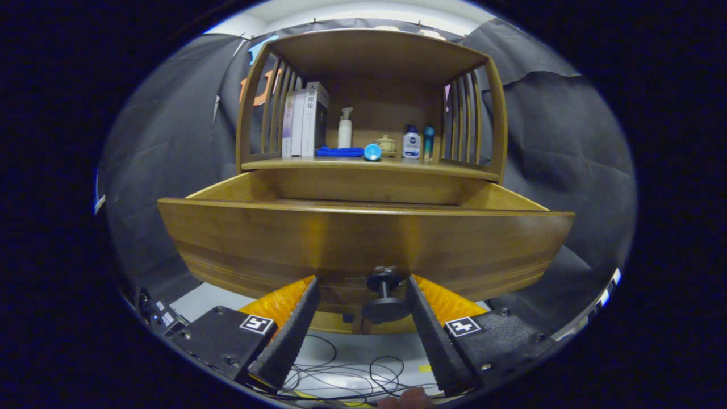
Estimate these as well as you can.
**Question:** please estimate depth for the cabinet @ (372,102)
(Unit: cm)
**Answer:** About 55.5 centimetres.

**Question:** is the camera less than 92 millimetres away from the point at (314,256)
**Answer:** no

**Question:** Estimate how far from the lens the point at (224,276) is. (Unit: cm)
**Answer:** Around 14.4 centimetres.

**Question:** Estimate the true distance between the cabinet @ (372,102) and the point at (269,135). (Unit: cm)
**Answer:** The distance is about 38.5 centimetres.

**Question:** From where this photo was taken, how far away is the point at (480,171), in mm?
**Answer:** Maybe 333 millimetres.

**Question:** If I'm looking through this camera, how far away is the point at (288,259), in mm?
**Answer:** It's about 135 millimetres away.

